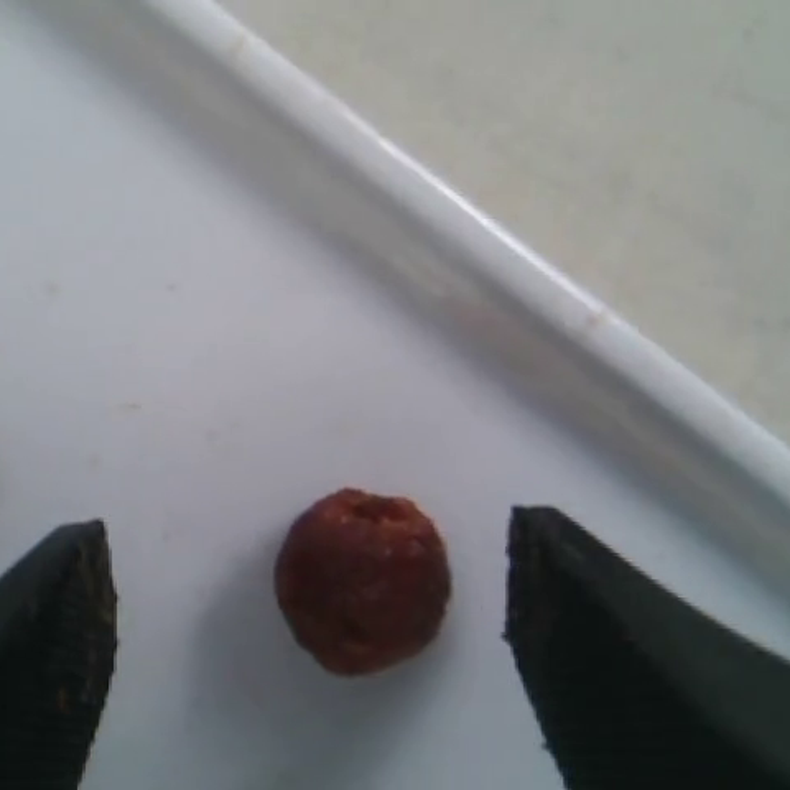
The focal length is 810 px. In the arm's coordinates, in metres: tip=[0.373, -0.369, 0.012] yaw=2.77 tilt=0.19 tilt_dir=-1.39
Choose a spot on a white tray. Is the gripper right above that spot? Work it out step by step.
White tray: at (92, 259)
Where the gripper would land: (306, 565)
Gap right in the image ≈ -0.040 m
Gap up in the image ≈ 0.045 m
Image right, in the arm's axes = (cos(yaw), sin(yaw)) = (cos(2.77), sin(2.77)) = (-0.932, 0.363)
Image up, in the arm's axes = (-sin(yaw), cos(yaw)) = (-0.363, -0.932)
Move = gap right × image right + gap up × image up = -0.040 × (-0.932, 0.363) + 0.045 × (-0.363, -0.932) = (0.021, -0.056) m
New position = tip + move = (0.373, -0.369) + (0.021, -0.056) = (0.394, -0.425) m
Length of the move = √(0.021² + (-0.056)²) = 0.060 m
Lined up (within 0.02 m)? 0.060 ≥ 0.02, so no
